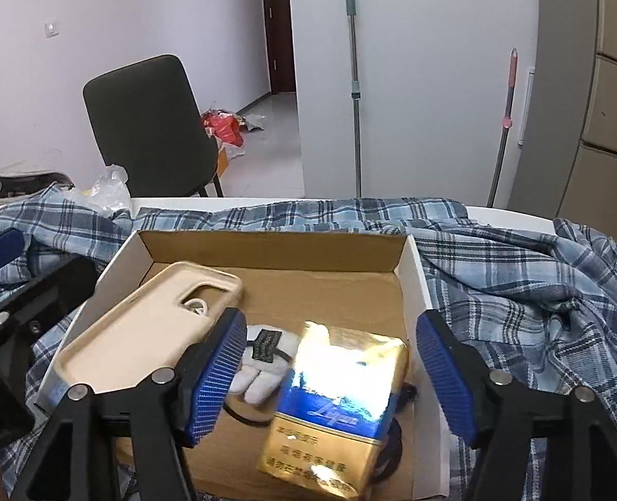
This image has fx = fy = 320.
Distance of the box at (410, 258) from the lens, in cm? No need to be exact. Format: JSON Answer: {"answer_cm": 22}
Distance from camera: which is greater, the pack at (339, 406) or pixel (533, 206)? Format: JSON Answer: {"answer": "pixel (533, 206)"}
what depth is pixel (517, 272) at
Answer in cm. No need to be exact. Format: JSON Answer: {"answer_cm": 22}
If I'm looking through this camera, how far away is pixel (501, 292), in cm? No need to be exact. Format: JSON Answer: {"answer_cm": 22}
Tell me if pixel (393, 84) is farther away than pixel (445, 461). Format: JSON Answer: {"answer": true}
which one is more distant pixel (293, 442) or pixel (440, 18)
Format: JSON Answer: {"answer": "pixel (440, 18)"}
